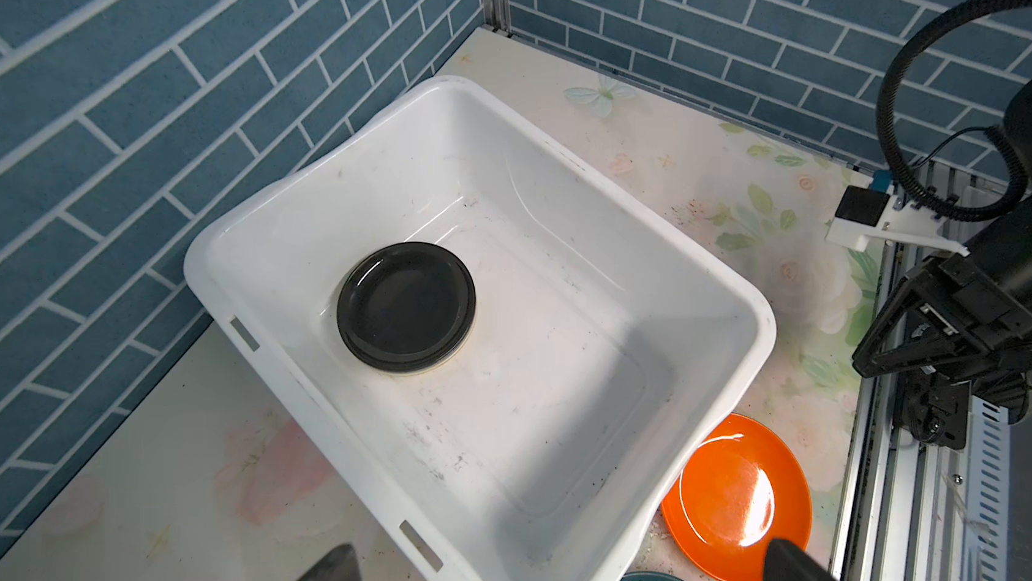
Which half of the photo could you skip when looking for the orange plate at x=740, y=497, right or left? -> left
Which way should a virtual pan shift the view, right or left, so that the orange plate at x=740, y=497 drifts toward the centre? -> right
